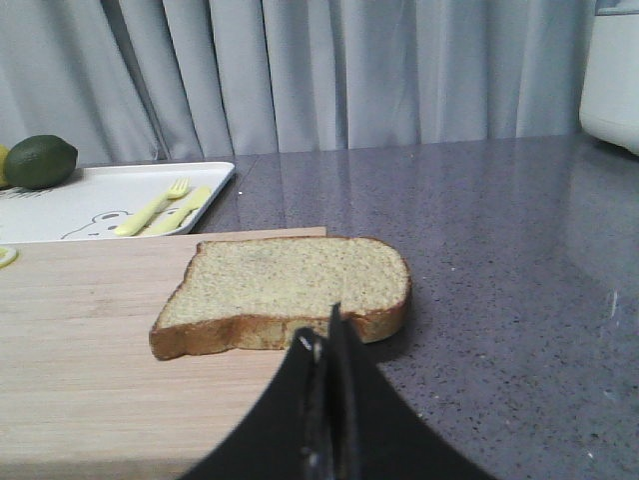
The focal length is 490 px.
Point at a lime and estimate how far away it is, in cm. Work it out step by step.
Pixel: (41, 162)
Opposite edges: (40, 135), (40, 188)
Span in pixels = 188 - 135 = 53 px
Actual span ≈ 6.8 cm
Depth = focal length * actual span / span in pixels = 490 * 6.8 / 53 = 62.9 cm
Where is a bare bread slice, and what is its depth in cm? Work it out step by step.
Pixel: (247, 292)
Opposite edges: (166, 302), (409, 281)
Span in pixels = sqrt((409 - 166)^2 + (302 - 281)^2) = 244 px
Actual span ≈ 14.1 cm
Depth = focal length * actual span / span in pixels = 490 * 14.1 / 244 = 28.3 cm
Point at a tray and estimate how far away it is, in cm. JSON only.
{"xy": [83, 209], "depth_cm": 55.6}
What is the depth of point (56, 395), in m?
0.24
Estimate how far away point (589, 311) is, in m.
0.30
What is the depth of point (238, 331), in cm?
26.3
